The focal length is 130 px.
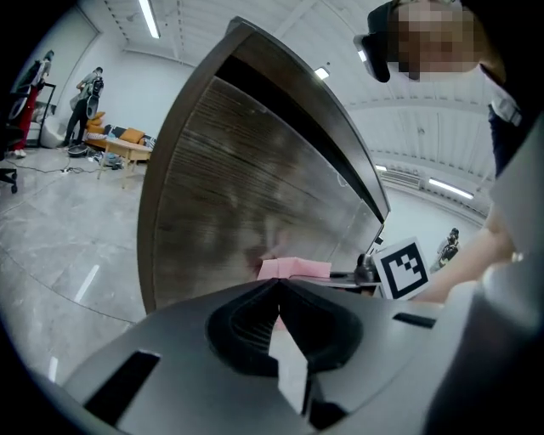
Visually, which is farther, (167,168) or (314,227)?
(314,227)

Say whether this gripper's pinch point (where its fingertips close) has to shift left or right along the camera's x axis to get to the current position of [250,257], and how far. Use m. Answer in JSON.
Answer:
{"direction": "left", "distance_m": 0.042}

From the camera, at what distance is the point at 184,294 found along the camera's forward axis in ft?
0.483

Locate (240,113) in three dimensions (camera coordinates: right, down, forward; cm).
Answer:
(-3.1, -9.8, 10.1)

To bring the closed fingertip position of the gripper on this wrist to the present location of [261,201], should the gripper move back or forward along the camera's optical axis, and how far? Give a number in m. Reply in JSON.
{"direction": "forward", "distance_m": 0.042}

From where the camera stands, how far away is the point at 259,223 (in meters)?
0.164

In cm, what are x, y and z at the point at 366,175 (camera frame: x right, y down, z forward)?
(21.8, -9.7, 25.6)

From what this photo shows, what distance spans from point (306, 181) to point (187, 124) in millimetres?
154

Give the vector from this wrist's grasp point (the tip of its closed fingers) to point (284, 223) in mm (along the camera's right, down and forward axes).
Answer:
(7, -43, 77)

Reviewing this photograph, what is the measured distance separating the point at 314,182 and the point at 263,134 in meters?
0.102

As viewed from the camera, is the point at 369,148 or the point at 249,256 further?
the point at 369,148

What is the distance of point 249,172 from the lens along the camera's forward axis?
0.130 m

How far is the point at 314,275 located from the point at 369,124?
3.615 m

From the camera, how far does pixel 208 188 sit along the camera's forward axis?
11.6 centimetres

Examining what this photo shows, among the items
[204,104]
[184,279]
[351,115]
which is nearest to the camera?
[204,104]

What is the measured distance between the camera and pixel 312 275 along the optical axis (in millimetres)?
189

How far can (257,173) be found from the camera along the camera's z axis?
135mm

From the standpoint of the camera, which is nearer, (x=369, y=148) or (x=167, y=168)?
(x=167, y=168)

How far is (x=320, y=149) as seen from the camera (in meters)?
0.171

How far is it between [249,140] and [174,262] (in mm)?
160

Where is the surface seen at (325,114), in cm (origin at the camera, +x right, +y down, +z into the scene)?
(7.2, -14.3, 14.4)

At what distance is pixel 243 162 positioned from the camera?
0.405 feet

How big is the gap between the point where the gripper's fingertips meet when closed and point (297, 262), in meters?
0.096

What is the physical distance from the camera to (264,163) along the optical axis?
13.5cm

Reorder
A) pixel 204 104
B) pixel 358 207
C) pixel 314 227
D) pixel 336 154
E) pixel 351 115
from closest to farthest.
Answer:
pixel 204 104 → pixel 336 154 → pixel 314 227 → pixel 358 207 → pixel 351 115

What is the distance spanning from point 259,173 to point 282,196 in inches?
1.76

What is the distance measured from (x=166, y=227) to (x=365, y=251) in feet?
2.297
